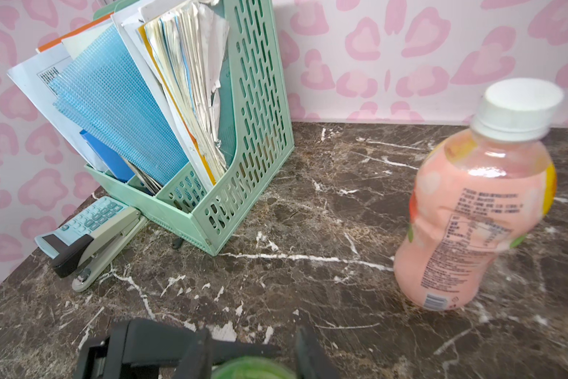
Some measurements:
After spinning the image a half circle, would the white cap located at x=517, y=108 lie left or right of centre?
left
Suppose the bottle located at x=484, y=193 were carried across to the other side of the gripper. Would the gripper then be to the left of it, as the camera sees it?
no
Pushing the bottle located at x=484, y=193 leftward: does that bring it nearer the image centre?
yes
Would cropping away the right half of this picture keep the white cap located at x=517, y=108 in view?
no
